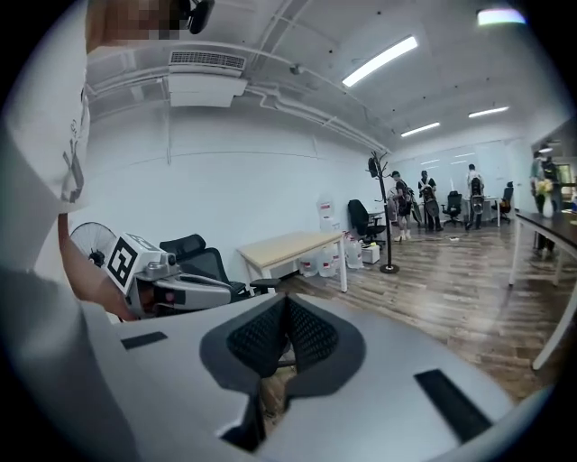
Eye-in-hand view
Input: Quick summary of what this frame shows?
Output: A wide fisheye view of a bright room with white walls and a wood-look floor, with gripper jaws in the foreground, tables, office chairs and a coat stand beyond, and several people standing in the background.
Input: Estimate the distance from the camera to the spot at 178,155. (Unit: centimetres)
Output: 138 cm
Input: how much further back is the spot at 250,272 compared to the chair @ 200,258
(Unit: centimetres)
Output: 94 cm
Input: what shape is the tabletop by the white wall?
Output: Rectangular
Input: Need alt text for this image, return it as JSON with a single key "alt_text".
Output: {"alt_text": "Fisheye view past dark gripper jaws into a white-walled office with tables, chairs, a coat stand and people in the background"}
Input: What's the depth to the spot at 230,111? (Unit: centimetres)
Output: 171 cm
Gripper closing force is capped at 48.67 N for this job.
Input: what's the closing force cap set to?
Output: 48.67 N
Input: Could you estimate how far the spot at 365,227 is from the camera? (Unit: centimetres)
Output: 279 cm
